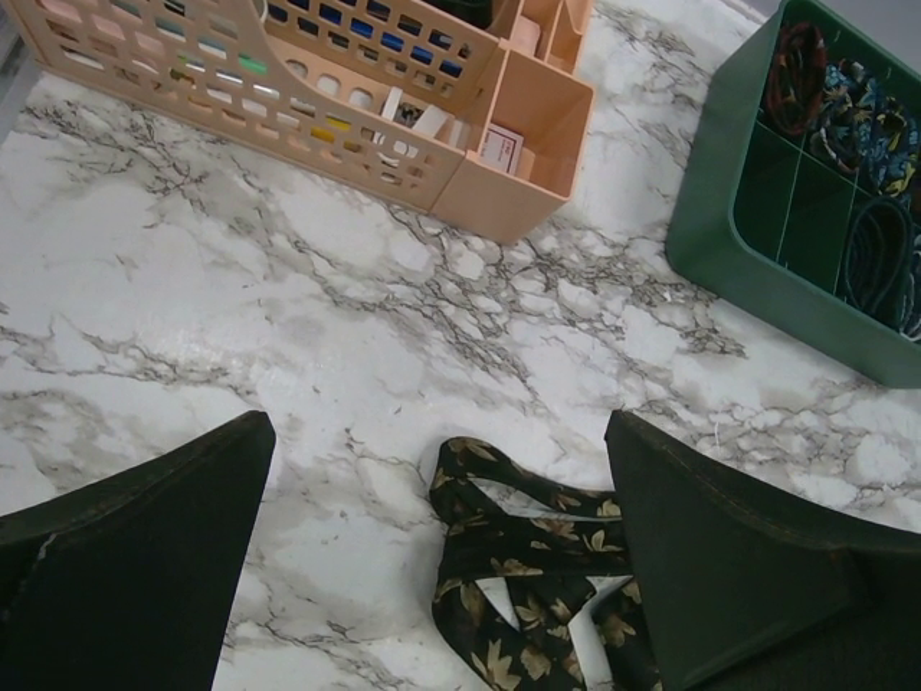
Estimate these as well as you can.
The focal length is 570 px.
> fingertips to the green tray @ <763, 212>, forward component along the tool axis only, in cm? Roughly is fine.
30 cm forward.
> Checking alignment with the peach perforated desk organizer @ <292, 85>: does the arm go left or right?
Easy: left.
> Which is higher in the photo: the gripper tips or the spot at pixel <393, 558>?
The gripper tips are higher in the photo.
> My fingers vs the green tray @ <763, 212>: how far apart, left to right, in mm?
Should be 248 mm right.
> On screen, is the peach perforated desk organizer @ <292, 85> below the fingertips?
No.
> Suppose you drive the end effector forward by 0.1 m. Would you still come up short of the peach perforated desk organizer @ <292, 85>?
Yes.
